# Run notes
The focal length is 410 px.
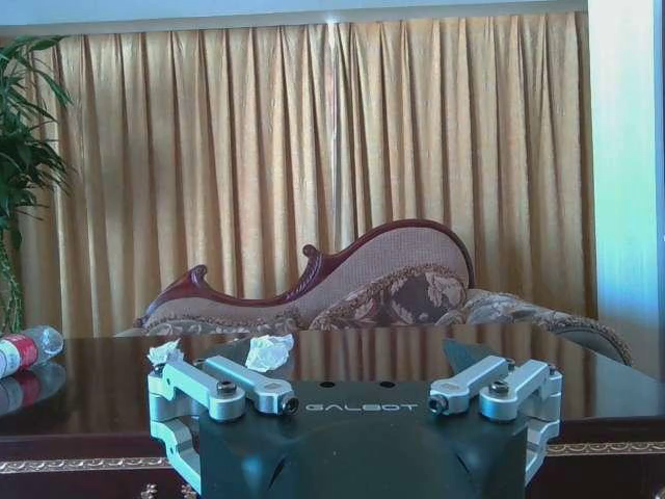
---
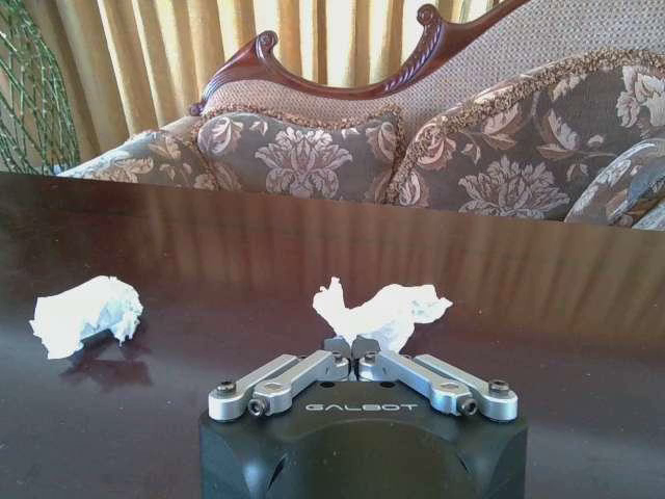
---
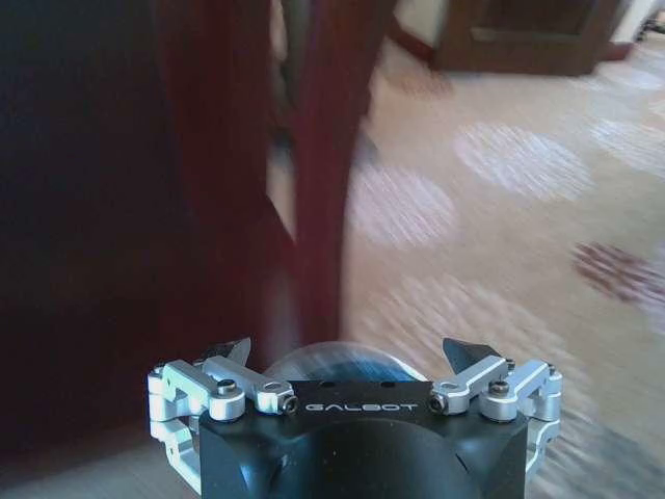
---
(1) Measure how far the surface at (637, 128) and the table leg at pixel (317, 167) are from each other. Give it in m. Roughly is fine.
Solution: Approximately 1.8 metres.
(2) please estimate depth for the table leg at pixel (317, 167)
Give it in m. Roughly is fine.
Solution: Approximately 0.4 metres.
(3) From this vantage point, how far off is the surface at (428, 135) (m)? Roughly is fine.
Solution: Approximately 1.4 metres.
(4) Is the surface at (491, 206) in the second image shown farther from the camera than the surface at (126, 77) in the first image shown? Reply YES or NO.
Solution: NO.
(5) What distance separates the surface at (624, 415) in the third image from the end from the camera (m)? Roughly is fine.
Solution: Approximately 0.4 metres.
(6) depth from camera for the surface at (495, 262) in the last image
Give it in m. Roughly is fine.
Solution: Approximately 0.9 metres.
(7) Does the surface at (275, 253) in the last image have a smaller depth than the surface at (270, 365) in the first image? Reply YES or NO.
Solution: NO.
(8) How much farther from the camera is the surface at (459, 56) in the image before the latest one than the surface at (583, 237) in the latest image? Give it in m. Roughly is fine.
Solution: 0.3 metres.
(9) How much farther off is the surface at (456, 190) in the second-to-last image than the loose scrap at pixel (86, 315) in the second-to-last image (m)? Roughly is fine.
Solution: Approximately 1.0 metres.
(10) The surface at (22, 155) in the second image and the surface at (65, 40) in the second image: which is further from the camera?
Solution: The surface at (65, 40) in the second image.
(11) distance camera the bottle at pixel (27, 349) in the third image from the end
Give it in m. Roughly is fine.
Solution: Approximately 0.6 metres.
